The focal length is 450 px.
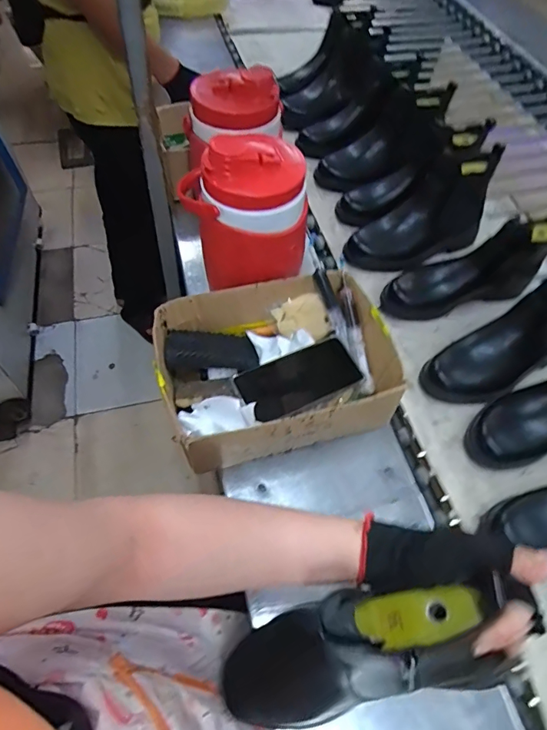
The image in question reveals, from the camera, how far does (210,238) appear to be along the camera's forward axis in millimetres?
591

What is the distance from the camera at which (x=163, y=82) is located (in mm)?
936

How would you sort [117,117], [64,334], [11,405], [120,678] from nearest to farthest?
1. [120,678]
2. [117,117]
3. [11,405]
4. [64,334]

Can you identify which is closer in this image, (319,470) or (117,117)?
(319,470)

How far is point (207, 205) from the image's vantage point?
1.787 ft

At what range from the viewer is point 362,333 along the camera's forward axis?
60.0 centimetres

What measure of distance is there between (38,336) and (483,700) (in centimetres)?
148.1

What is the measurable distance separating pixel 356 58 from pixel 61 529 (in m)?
1.135

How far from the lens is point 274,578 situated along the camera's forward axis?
0.341m

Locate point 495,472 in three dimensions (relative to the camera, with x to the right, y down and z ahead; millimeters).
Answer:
(296, 143, 601)

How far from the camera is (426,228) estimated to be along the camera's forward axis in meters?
0.774

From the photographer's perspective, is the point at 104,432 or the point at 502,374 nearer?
the point at 502,374

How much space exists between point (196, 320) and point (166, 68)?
62.3 centimetres

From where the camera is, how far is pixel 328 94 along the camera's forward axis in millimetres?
1035

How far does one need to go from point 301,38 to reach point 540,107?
0.657 m

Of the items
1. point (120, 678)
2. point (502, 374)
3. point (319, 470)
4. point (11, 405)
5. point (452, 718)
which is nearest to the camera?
point (120, 678)

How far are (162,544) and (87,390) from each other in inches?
47.50

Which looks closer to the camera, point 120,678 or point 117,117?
point 120,678

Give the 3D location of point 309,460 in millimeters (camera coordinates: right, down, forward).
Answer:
(45, 121, 571)

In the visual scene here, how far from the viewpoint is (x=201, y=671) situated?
457mm

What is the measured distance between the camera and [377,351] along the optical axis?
58.1 cm

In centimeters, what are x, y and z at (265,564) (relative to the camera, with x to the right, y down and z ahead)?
(-0.6, 14.8, 33.4)

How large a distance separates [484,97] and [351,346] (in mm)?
1037
